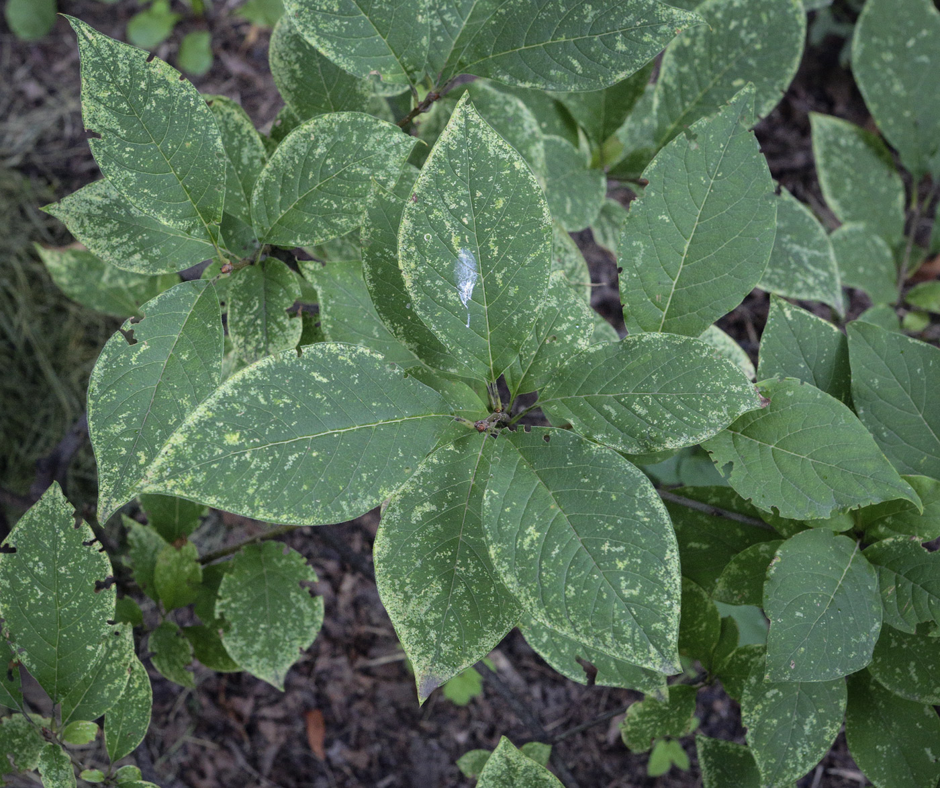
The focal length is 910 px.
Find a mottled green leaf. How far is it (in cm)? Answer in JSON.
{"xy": [475, 244], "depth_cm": 32.7}
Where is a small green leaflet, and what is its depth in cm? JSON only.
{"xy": [302, 438], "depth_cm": 30.6}
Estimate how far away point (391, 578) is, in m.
0.331
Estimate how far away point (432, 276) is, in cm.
32.8
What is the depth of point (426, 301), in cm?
32.9
